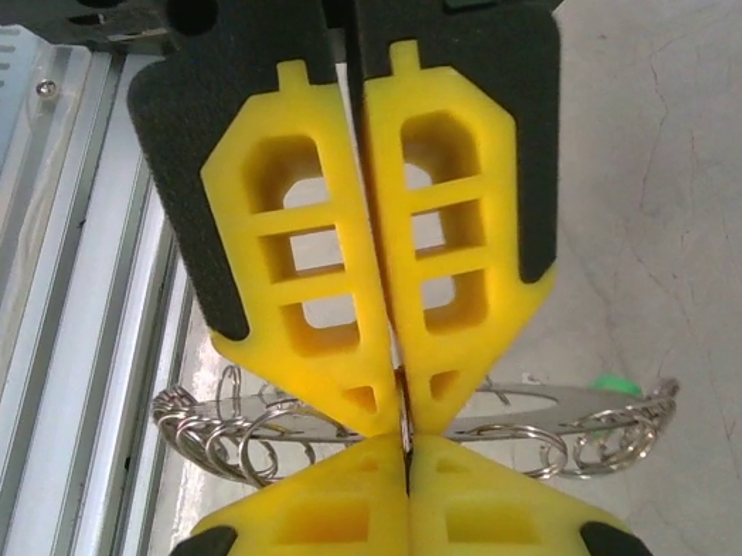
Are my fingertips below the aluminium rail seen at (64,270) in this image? yes
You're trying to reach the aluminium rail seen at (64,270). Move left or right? left
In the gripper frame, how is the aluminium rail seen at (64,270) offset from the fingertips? 16.6 centimeters to the left, 5.3 centimeters down, 17.3 centimeters forward
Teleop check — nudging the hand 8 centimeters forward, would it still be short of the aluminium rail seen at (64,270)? yes
